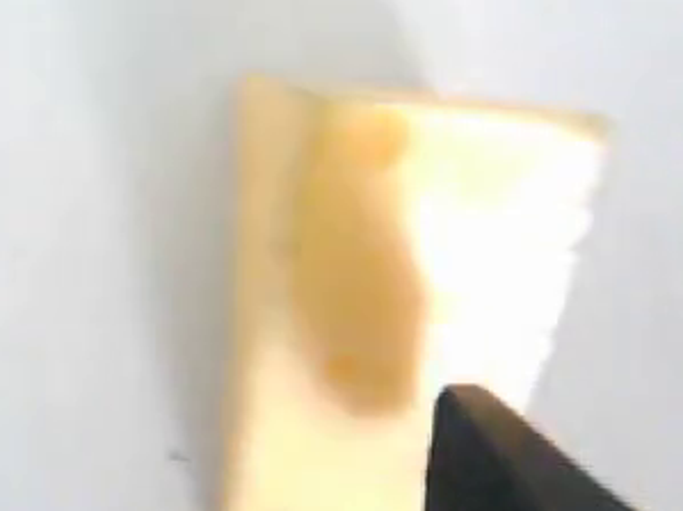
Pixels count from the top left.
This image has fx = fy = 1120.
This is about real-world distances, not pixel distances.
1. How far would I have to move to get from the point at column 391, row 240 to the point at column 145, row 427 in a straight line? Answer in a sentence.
distance from the point at column 391, row 240 to the point at column 145, row 427 is roughly 0.045 m
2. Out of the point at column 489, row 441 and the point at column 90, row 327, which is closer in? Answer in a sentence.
Between the point at column 489, row 441 and the point at column 90, row 327, the one closer to the camera is the point at column 489, row 441.
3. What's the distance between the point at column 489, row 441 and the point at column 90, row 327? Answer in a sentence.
From the point at column 489, row 441 to the point at column 90, row 327 it is 0.069 m.
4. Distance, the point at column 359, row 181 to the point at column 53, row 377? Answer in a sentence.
The estimated distance from the point at column 53, row 377 to the point at column 359, row 181 is 0.052 m.
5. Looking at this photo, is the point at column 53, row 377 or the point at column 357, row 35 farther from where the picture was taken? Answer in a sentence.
Of the point at column 53, row 377 and the point at column 357, row 35, the more remote from the camera is the point at column 357, row 35.
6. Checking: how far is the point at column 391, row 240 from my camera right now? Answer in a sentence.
The estimated depth of the point at column 391, row 240 from the camera is 0.137 m.
